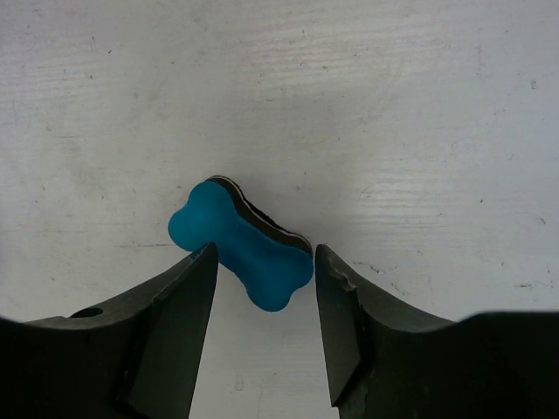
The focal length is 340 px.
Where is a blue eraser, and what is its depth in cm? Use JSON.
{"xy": [268, 257], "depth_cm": 16.7}
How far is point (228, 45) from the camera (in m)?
0.158
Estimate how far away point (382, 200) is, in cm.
17.5
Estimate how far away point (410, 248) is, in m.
0.182
